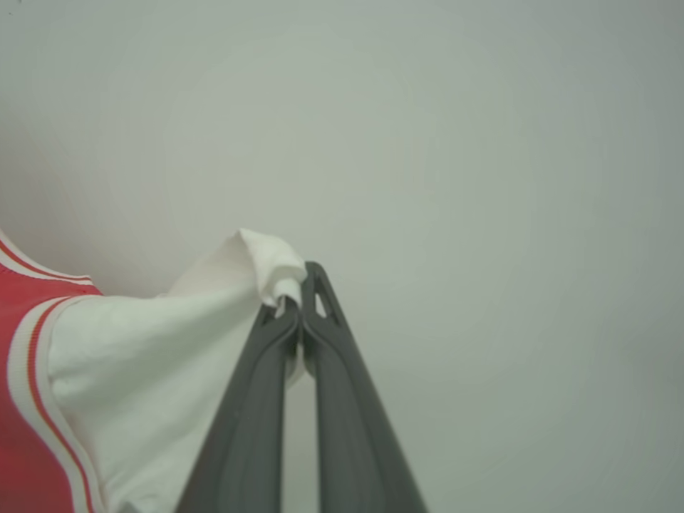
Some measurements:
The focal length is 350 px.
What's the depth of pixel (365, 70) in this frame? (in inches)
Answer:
It's 10.2in away.
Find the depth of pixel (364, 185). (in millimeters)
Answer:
Depth: 283mm.
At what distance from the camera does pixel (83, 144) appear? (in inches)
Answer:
Depth: 10.2in.
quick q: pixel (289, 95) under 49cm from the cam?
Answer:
yes
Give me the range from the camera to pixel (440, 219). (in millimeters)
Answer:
I'd estimate 292mm.
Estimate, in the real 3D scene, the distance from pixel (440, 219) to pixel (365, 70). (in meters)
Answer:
About 0.129m, straight-line.
